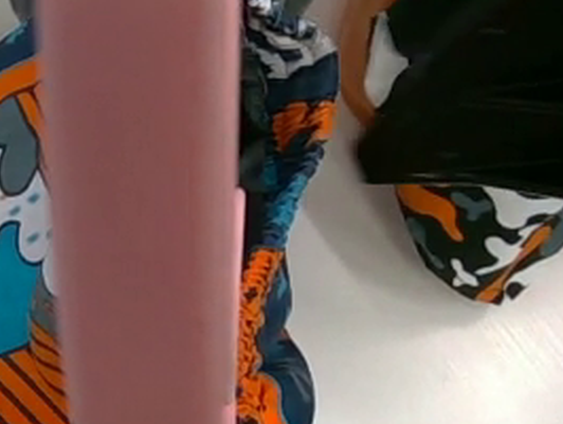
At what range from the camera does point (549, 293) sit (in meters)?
0.550

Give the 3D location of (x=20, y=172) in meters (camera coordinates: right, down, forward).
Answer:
(-0.128, -0.019, 0.401)

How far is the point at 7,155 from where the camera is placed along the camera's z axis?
40.5 cm

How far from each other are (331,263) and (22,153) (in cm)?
21.3

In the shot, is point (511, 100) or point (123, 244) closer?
point (123, 244)

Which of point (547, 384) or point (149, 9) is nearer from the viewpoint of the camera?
point (149, 9)

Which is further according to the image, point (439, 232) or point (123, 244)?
point (439, 232)

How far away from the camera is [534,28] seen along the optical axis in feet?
0.560

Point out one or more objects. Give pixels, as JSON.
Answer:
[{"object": "pink hanger", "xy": [142, 196]}]

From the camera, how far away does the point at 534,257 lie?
49.9 cm

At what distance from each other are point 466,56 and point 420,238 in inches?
11.19

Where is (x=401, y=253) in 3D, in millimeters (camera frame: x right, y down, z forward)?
(77, 28, 543)

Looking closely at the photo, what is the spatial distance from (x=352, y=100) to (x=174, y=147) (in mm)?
514

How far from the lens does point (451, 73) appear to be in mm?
182

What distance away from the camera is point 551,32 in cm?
17.0

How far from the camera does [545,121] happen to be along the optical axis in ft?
0.602

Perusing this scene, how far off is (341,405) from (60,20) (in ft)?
1.534

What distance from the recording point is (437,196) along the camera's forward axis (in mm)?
432
